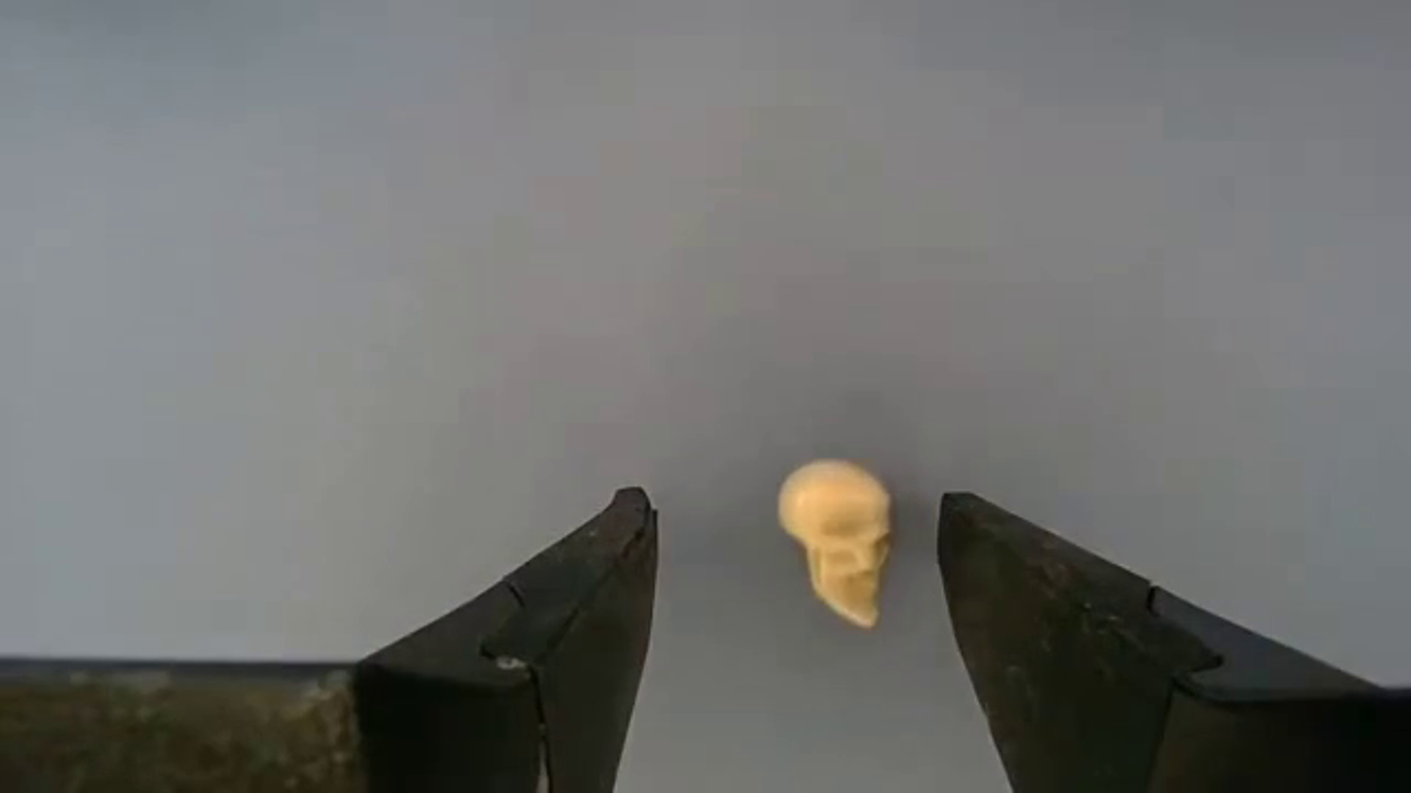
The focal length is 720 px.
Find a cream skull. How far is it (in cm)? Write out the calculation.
Pixel: (838, 536)
Opposite edges: (835, 459), (835, 611)
Apparent size = 611 − 459 = 152 px
Real size ≈ 2.3 cm
Distance = focal length × real size ÷ apparent size = 720 × 2.3 ÷ 152 = 10.9 cm
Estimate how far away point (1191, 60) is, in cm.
11.3
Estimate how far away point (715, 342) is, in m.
0.12
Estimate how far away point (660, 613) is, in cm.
12.1
